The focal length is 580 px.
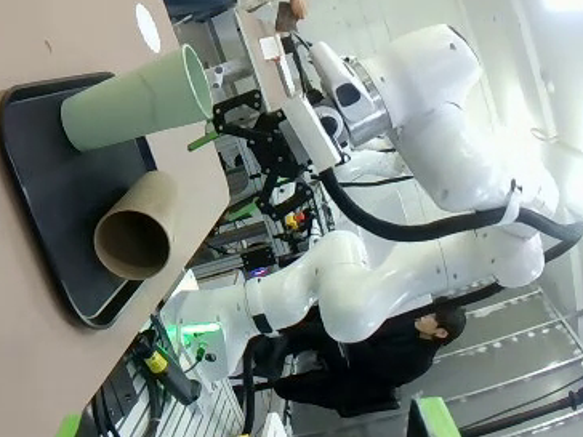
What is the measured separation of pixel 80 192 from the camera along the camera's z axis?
615mm

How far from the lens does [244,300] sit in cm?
110.7

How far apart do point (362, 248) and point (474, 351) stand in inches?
150.79

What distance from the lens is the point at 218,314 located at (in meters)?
1.103

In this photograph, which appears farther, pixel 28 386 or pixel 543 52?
pixel 543 52

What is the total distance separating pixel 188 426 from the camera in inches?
40.55

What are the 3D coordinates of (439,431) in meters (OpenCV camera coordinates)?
(0.030, 0.043, 0.109)

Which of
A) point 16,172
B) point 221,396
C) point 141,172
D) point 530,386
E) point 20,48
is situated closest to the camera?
point 16,172

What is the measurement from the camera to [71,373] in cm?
50.6

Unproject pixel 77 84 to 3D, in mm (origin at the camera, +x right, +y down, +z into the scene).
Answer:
(-257, -164, 657)

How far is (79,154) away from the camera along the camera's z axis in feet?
2.069

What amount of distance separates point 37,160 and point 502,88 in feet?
15.501

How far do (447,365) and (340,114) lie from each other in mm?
4314

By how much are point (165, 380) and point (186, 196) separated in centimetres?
31.7

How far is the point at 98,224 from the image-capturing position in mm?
604

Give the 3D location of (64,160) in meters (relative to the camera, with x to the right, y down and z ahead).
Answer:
(-0.246, -0.063, 0.597)

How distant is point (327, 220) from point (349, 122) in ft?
8.202

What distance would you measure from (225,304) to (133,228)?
1.525ft

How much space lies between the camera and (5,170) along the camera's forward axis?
489 millimetres

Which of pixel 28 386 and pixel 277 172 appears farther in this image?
pixel 277 172

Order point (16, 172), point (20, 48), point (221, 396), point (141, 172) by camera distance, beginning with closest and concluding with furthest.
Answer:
point (16, 172)
point (20, 48)
point (141, 172)
point (221, 396)

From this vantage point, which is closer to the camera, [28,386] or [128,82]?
[28,386]

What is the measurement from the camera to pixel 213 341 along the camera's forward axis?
3.629ft
